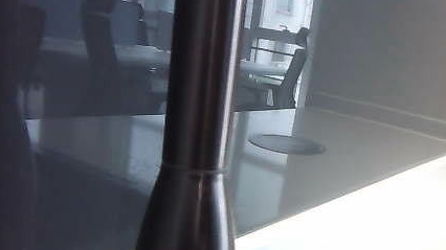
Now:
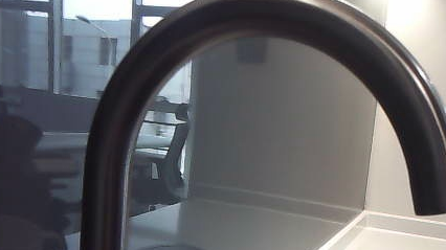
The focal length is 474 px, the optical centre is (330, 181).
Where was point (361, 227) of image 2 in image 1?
out of view
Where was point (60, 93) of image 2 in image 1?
out of view
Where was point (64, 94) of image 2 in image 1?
out of view
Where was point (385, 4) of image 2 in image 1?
out of view
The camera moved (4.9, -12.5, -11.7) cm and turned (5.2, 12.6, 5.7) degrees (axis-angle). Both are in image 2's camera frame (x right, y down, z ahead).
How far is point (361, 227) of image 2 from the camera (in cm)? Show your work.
Match in image 1: out of view, so can't triangulate
Estimated depth: about 139.3 cm
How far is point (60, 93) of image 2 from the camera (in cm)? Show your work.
Match in image 1: out of view, so can't triangulate
Estimated depth: about 34.3 cm
